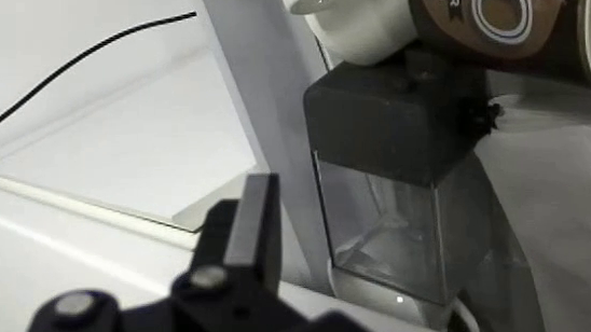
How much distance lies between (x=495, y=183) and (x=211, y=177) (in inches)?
10.02

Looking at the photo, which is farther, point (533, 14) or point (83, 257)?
point (83, 257)

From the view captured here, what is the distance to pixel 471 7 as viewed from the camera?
30.1 centimetres

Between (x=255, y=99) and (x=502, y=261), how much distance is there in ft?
0.666

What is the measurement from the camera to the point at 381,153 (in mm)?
418

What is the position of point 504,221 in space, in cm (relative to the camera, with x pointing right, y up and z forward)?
(13.3, -3.5, 46.8)

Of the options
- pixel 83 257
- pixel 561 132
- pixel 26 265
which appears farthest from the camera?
pixel 26 265

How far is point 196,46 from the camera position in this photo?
3.852 feet

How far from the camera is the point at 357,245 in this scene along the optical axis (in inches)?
19.60

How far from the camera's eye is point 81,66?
1082 millimetres

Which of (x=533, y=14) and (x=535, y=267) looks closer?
(x=533, y=14)

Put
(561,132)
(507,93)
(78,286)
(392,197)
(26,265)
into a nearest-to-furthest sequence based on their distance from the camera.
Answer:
(561,132)
(507,93)
(392,197)
(78,286)
(26,265)

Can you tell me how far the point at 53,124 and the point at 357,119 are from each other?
2.414ft

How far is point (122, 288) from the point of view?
0.480 m

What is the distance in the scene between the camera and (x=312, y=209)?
0.566 meters

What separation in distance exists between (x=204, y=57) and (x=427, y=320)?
29.83 inches

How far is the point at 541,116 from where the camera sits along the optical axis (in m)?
0.386

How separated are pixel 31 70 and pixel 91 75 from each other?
8.1cm

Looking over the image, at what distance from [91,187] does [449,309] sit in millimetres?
356

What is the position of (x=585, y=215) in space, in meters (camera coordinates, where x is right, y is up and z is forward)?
(0.157, -0.026, 0.394)

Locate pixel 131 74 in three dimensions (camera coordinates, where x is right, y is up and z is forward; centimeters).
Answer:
(-24.6, 13.9, 111.9)

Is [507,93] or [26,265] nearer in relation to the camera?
[507,93]

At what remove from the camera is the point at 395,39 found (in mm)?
401
